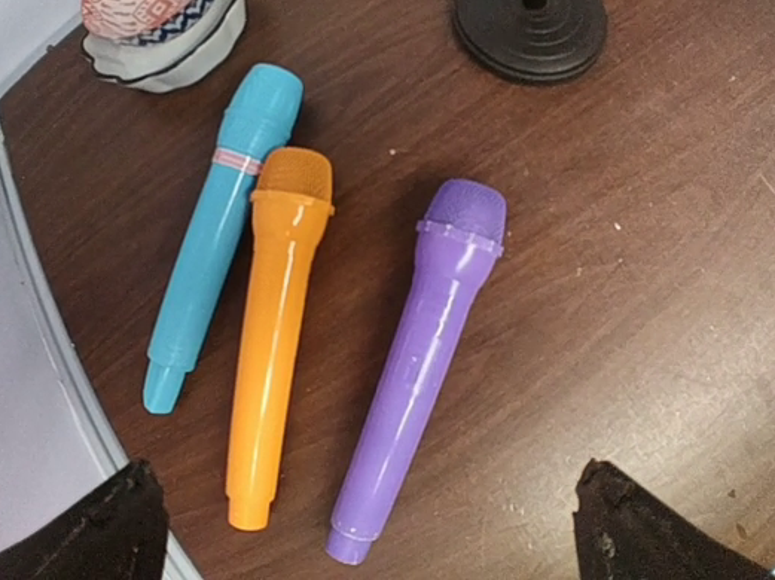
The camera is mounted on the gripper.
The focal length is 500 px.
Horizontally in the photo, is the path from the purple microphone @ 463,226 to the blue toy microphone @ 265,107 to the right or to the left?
left

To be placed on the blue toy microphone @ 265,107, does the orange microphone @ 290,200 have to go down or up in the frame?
up

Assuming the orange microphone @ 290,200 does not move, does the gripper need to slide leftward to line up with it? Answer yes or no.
Yes

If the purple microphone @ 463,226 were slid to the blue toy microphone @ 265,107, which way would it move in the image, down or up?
up

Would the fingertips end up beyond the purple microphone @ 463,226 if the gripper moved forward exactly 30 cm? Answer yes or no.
Yes

